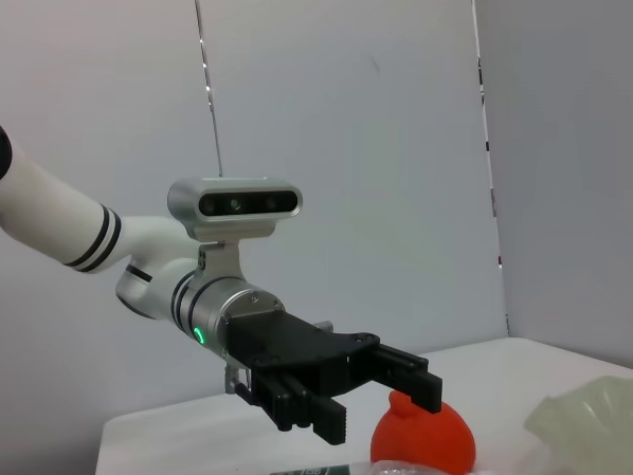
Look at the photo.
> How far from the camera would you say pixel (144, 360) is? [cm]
Roughly 84.5 centimeters.
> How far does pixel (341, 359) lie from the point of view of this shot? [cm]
35.7 centimeters.
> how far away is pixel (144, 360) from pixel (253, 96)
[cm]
roughly 37.7 centimeters
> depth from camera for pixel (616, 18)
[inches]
27.3 inches from the camera.
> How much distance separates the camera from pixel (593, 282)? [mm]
Around 797 millimeters.
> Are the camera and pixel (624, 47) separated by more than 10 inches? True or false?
True.
